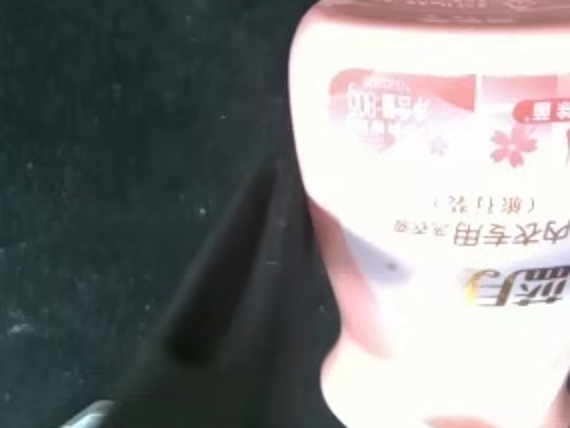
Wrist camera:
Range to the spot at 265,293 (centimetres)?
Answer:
10 centimeters
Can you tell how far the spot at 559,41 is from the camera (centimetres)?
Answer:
9 centimeters
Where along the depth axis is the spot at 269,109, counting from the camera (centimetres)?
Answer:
12 centimeters
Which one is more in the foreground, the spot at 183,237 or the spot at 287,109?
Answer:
The spot at 287,109
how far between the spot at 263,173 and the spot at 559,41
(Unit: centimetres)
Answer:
6 centimeters
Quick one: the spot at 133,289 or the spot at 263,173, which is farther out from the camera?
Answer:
The spot at 133,289
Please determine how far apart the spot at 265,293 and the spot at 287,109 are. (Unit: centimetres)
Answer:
4 centimeters
